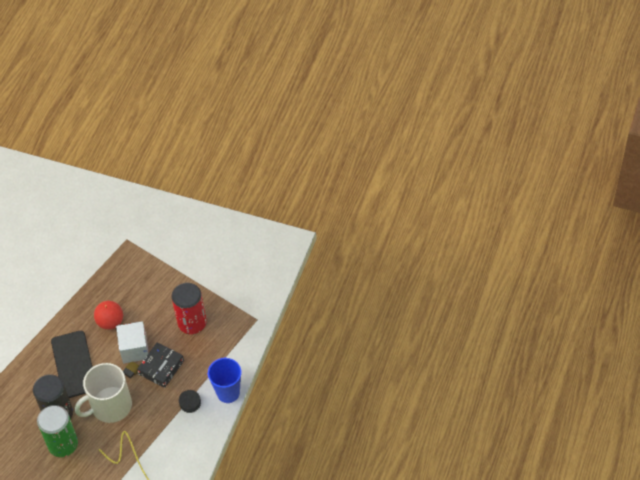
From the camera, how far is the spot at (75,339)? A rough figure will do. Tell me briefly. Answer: Seen from the camera, the spot at (75,339) lies at a depth of 3.3 m.
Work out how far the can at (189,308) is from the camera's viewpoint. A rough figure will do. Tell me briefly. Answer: The camera sees the can at (189,308) at a depth of 3.2 m.
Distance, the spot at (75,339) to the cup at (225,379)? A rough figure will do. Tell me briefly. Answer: The spot at (75,339) and the cup at (225,379) are 0.4 m apart.
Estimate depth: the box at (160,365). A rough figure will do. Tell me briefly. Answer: Seen from the camera, the box at (160,365) lies at a depth of 3.3 m.
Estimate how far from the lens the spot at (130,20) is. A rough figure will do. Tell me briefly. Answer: The spot at (130,20) lies at roughly 4.8 m from the camera.
